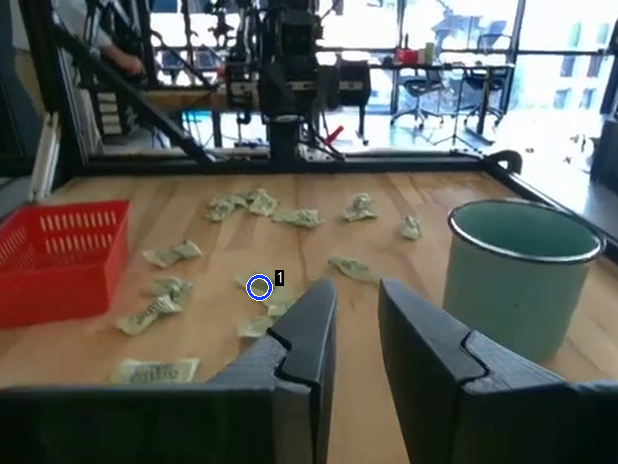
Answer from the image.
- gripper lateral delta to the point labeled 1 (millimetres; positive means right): -74
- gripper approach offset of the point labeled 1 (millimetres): 266
